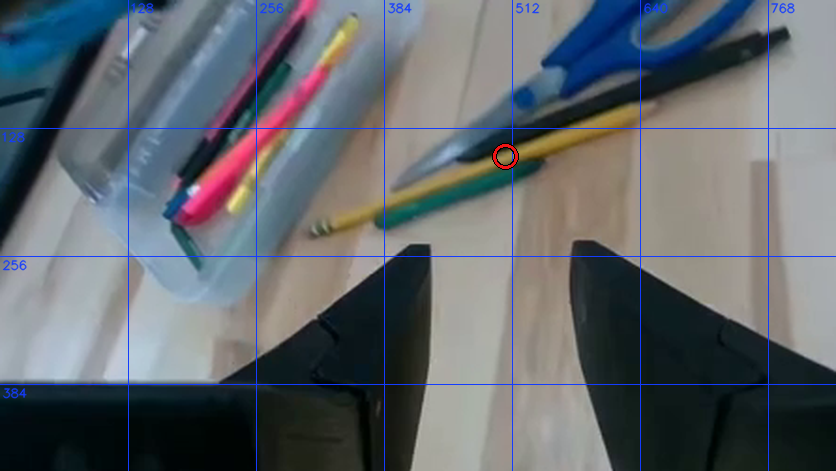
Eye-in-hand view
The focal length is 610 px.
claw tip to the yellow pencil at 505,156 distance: 167 mm
